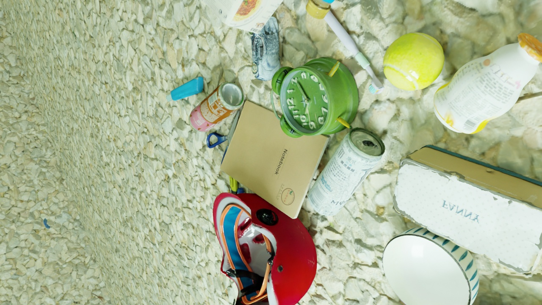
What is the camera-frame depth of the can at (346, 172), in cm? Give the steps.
Opposite edges: (372, 132), (318, 213)
Actual size across the line of sight ≈ 14.5 cm
Size in the image = √((372 − 318)² + (213 − 132)²) = 97 px
Focal length ≈ 390 px
Depth = focal length × actual size / size in the image = 390 × 14.5 / 97 = 58.3 cm
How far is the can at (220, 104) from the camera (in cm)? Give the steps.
Opposite edges: (191, 125), (240, 87)
Actual size across the line of sight ≈ 12.5 cm
Size in the image = √((240 − 191)² + (125 − 87)²) = 62 px
Depth = focal length × actual size / size in the image = 390 × 12.5 / 62 = 78.6 cm
